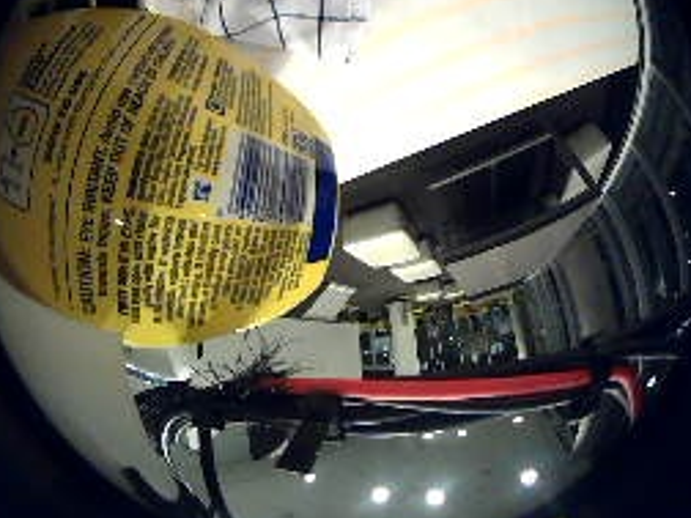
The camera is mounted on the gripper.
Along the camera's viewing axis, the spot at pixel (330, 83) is 0.2 m out.
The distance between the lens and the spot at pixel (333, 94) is 0.2 m.
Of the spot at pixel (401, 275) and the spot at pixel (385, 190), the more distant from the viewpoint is the spot at pixel (401, 275).
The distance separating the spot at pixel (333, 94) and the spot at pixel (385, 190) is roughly 1.2 m.
